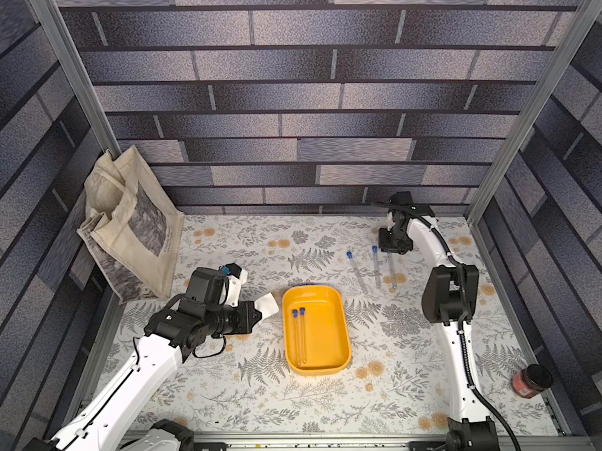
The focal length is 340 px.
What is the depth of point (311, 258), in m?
1.122
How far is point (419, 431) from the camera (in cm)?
79.8
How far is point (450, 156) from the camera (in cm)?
109.7
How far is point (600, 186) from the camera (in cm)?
74.8
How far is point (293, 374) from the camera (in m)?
0.876
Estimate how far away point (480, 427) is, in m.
0.670
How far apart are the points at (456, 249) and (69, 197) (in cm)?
114.9
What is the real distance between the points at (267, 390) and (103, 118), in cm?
87.0
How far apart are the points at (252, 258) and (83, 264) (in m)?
0.475
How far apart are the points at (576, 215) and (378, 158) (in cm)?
53.4
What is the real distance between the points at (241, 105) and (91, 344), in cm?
79.7
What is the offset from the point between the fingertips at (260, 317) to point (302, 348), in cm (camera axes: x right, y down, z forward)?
10.1, 10.6, 12.0
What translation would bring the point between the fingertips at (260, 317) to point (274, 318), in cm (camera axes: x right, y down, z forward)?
2.5, 4.1, 18.4
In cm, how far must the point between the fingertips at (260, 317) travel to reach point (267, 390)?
20.4
